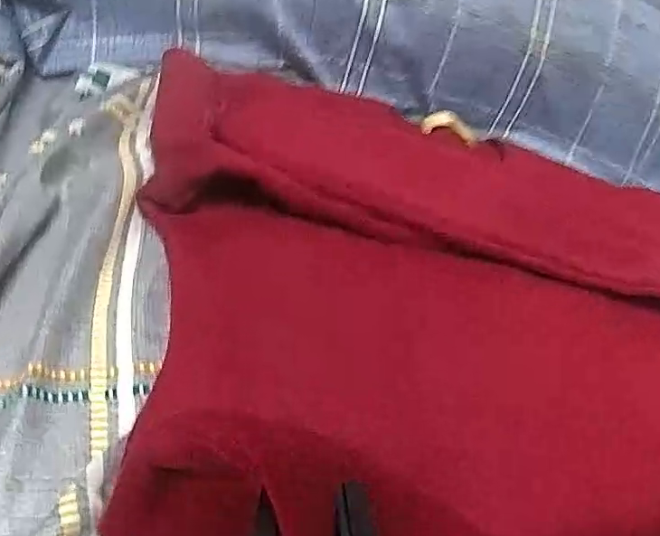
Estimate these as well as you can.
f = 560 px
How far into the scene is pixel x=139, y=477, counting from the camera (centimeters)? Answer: 15 cm
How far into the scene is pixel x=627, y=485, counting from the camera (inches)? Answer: 8 in
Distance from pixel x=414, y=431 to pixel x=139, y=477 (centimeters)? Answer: 10 cm
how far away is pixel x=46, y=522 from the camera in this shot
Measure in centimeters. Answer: 15 cm
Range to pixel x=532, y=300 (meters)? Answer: 0.28 m
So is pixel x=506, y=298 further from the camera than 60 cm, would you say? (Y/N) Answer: N
